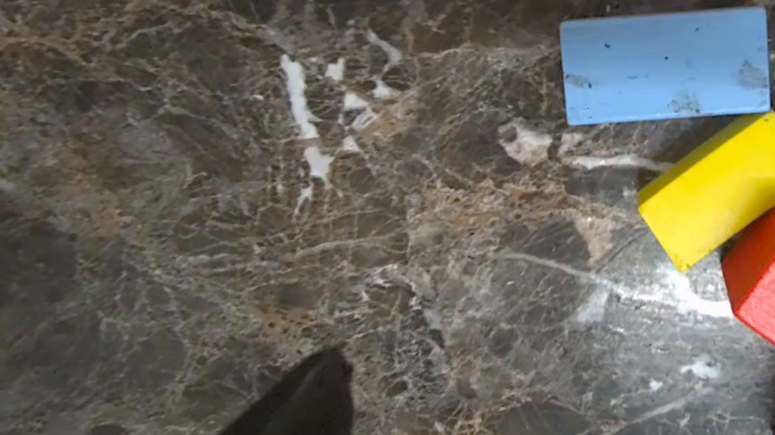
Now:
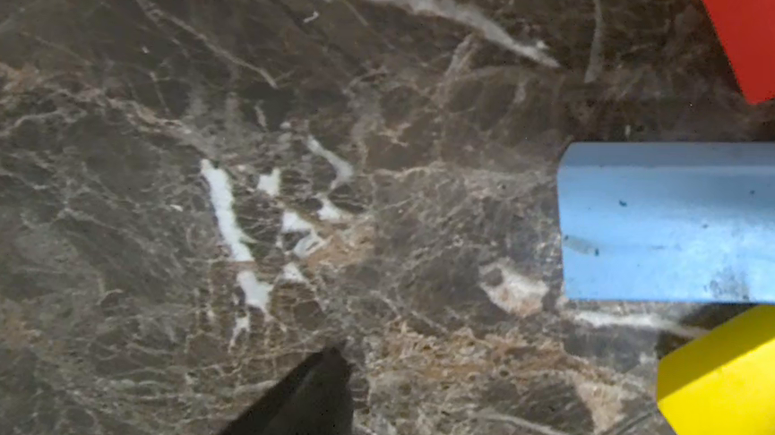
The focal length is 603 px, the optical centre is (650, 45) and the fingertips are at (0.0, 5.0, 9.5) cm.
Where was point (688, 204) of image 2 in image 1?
[652, 42]
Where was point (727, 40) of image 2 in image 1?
out of view
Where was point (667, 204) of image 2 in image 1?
[638, 44]
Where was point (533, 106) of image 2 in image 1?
out of view
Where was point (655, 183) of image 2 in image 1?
[629, 29]
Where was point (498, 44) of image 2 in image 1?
out of view
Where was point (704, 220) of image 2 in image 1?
[665, 53]
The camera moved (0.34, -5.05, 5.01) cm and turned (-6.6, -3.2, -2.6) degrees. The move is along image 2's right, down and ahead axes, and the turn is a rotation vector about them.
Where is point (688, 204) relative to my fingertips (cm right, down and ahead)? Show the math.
Same point in image 1: (652, 42)
Lens distortion: small
Corrected for the turn = (652, 42) rotated by (6.6, 3.2, 2.6) degrees = (688, -27)
Shift in y = -27 - 204 = -231 px
Pixels from centre = -27 - 45 = -72 px
Depth = (focal length * move down - pixels from centre * move ahead) / shift = (603 * (-5.05) - (-72) * 5.01) / (-231) = (-3045.15 - (-360.72)) / (-231) = -2684.43 / (-231) = 11.6 cm
Right of the camera ≈ 0.7 cm
Down from the camera ≈ 2.9 cm
Offset = (right, down, depth) - fingertips = (0.7, 2.9, 11.6) - (0.0, 5.0, 9.5) = (0.7, -2.1, 2.1) cm
Between the fingers? no
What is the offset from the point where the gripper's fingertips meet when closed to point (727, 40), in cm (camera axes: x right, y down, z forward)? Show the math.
Same point in image 1: out of view, so can't triangulate
Depth ≈ 11.4 cm
Right of the camera = (x - centre x) * depth / focal length = (727 - 650) * 11.4 / 603 = 1.5 cm
Down from the camera = (y - centre y) * depth / focal length = (40 - 45) * 11.4 / 603 = -0.1 cm
Offset = (right, down, depth) - fingertips = (1.5, -0.1, 11.4) - (0.0, 5.0, 9.5) = (1.5, -5.1, 1.9) cm
Between the fingers? no
